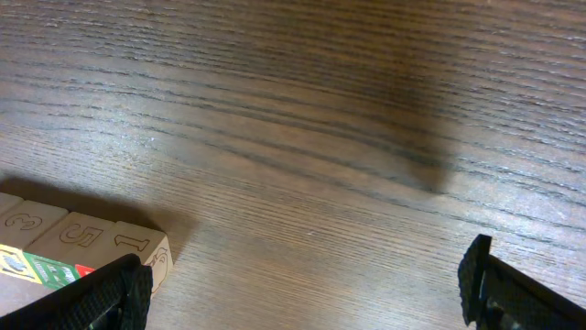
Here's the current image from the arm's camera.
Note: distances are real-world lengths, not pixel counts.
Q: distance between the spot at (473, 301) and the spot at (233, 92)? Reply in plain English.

The distance from the spot at (473, 301) to the spot at (233, 92) is 0.100 m.

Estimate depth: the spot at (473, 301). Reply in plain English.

In this image, the depth of the spot at (473, 301) is roughly 0.085 m.

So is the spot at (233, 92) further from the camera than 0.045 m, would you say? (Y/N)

Y

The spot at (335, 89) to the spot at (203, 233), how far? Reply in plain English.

The spot at (335, 89) and the spot at (203, 233) are 0.101 m apart.

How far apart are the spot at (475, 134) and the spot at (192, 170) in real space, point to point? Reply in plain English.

A straight line from the spot at (475, 134) to the spot at (192, 170) would be 0.109 m long.

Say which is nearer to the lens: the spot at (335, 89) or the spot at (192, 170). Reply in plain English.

Weighing the spot at (335, 89) against the spot at (192, 170) for camera distance, the nearer is the spot at (335, 89).

